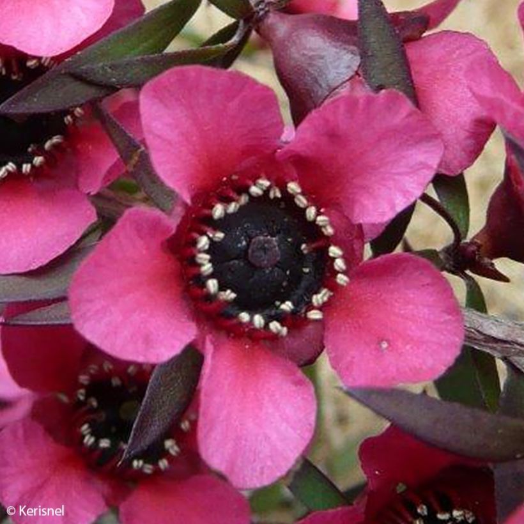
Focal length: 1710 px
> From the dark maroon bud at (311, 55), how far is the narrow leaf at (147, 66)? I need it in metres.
0.007 m
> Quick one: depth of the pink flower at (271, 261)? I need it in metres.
0.067 m
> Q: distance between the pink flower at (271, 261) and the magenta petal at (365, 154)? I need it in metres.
0.006 m
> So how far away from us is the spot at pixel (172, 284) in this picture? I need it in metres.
0.065 m
